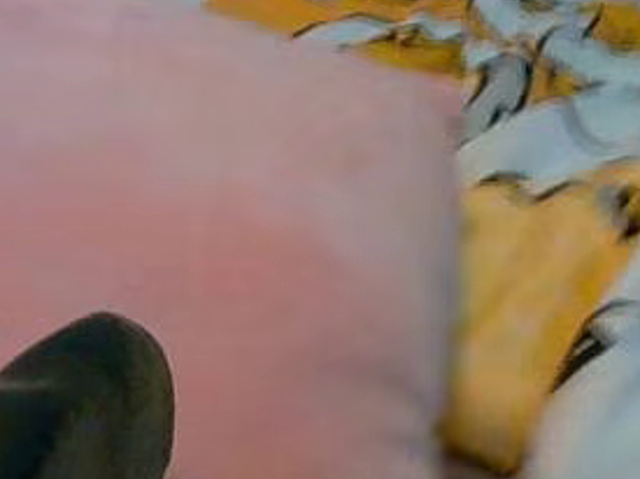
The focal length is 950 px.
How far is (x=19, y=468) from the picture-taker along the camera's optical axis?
0.231ft

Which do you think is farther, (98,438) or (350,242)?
(350,242)

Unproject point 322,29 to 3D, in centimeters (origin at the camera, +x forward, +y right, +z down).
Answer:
(63.7, 0.1, -13.9)

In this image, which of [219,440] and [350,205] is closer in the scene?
[219,440]

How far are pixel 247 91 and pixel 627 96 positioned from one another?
0.40 metres

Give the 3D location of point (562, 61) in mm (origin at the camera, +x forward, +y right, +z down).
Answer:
(639, 164, -120)

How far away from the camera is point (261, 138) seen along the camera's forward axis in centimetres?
24.8

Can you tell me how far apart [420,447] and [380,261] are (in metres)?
0.05

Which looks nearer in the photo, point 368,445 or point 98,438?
point 98,438

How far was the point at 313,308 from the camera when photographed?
0.21m

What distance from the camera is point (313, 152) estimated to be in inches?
9.91

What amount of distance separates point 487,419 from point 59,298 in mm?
145

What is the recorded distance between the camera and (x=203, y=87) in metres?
0.26

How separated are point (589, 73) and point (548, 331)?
36.5 centimetres

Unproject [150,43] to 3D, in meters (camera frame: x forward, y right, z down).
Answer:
(0.272, -0.047, -0.054)

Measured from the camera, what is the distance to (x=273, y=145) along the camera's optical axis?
247 millimetres

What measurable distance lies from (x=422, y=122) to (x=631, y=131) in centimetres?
28.4

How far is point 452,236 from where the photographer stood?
10.86 inches

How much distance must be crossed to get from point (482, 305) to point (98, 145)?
15.2cm

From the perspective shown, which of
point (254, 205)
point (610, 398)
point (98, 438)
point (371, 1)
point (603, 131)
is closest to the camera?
point (98, 438)

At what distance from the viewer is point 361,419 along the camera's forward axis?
0.20m

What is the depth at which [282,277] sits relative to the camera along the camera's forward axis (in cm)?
21.0

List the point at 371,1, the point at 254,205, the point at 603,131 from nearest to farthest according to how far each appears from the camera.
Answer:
the point at 254,205 → the point at 603,131 → the point at 371,1
